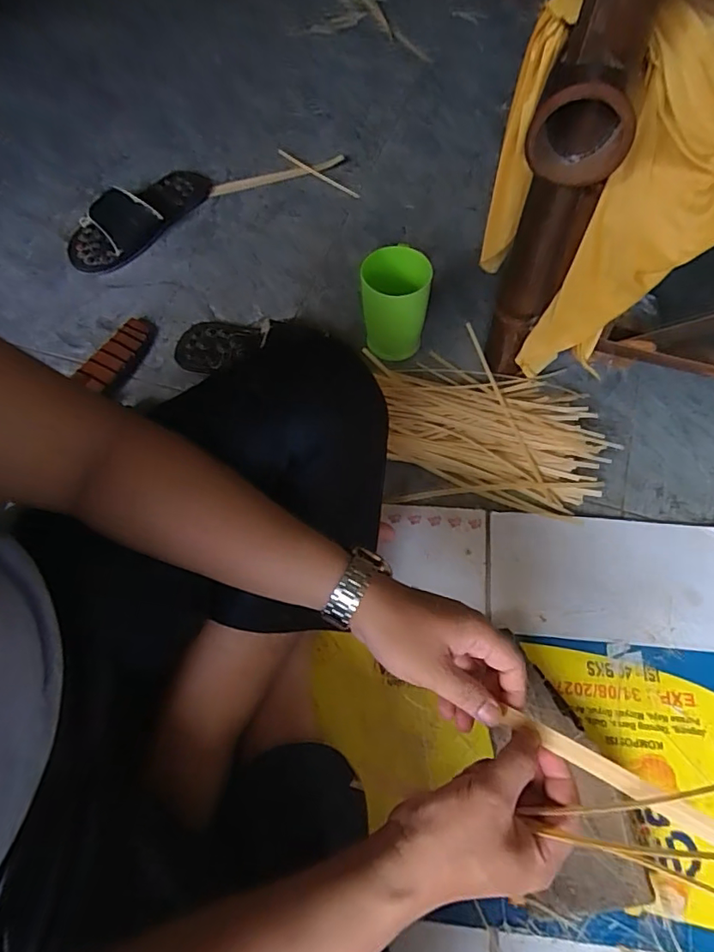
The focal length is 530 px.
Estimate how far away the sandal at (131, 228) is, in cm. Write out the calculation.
Edge pixels: (76, 269), (195, 171)
Real span ≈ 26.1 cm
Span in pixels = √((195 − 76)² + (269 − 171)²) = 154 px
Distance from the camera = focal length × real span ÷ span in pixels = 530 × 26.1 ÷ 154 = 89.8 cm
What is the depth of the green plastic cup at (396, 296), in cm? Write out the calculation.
Edge pixels: (396, 244), (396, 362)
Real span ≈ 16.1 cm
Span in pixels = 362 − 244 = 118 px
Distance from the camera = focal length × real span ÷ span in pixels = 530 × 16.1 ÷ 118 = 72.3 cm
